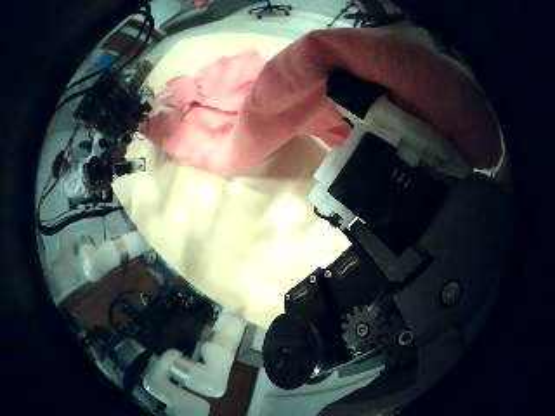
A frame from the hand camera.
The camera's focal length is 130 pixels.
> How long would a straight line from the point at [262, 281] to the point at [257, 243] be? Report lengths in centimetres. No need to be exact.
about 10 centimetres
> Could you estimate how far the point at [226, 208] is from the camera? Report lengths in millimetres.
about 273 millimetres
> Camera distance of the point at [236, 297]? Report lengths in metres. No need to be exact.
about 0.31 metres
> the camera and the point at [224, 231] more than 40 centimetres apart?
nope
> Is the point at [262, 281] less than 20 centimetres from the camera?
nope
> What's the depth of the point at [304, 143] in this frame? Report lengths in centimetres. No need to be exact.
about 23 centimetres
